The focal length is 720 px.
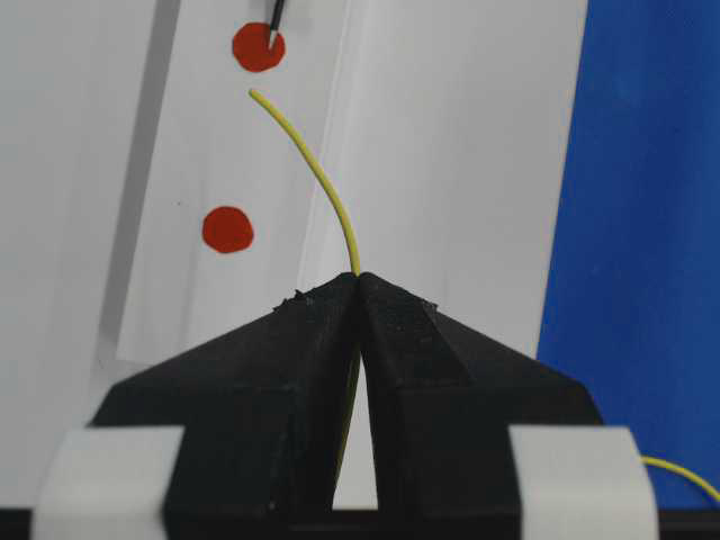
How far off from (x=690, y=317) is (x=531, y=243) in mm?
65

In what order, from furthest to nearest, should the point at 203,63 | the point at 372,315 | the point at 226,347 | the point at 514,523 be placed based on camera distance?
the point at 203,63 → the point at 372,315 → the point at 226,347 → the point at 514,523

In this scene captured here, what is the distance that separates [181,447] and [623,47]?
0.25m

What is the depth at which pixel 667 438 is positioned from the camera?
262 millimetres

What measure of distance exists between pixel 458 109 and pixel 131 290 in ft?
0.43

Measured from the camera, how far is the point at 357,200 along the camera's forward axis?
25.8 cm

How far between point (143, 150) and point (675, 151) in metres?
0.19

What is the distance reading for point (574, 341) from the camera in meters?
0.26

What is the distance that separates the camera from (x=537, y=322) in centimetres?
26.1

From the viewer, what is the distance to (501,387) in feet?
0.25

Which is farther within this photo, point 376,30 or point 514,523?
point 376,30

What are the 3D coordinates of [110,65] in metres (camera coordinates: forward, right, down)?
(0.250, -0.083, -0.070)

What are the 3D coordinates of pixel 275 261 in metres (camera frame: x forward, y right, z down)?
(0.236, -0.024, -0.001)

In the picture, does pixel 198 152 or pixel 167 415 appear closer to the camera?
pixel 167 415

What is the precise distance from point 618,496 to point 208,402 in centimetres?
4.0

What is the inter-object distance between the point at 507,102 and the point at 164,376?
209 millimetres

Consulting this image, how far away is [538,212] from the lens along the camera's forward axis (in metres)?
0.26

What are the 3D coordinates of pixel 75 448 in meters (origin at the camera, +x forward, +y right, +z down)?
(0.067, -0.026, 0.017)

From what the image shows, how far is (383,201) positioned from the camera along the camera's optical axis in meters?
0.26

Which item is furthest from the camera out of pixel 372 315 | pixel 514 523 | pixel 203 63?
pixel 203 63

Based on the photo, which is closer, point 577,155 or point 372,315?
point 372,315

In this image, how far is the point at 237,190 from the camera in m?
0.23

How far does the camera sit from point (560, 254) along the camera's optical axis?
263mm
